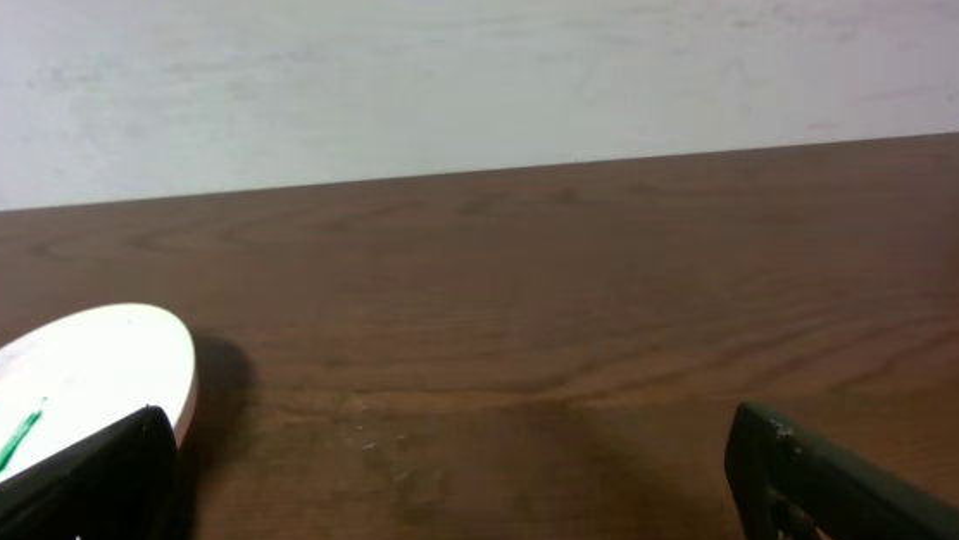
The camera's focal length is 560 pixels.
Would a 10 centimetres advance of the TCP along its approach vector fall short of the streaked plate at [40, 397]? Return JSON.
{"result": true}
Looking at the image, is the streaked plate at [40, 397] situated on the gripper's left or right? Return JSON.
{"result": "left"}
